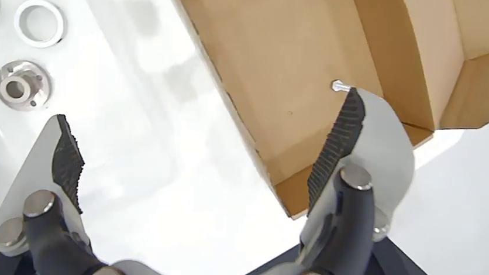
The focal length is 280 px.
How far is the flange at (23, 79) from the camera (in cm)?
30.8
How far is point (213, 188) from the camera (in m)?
0.38
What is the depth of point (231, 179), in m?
0.38
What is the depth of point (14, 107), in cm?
30.4
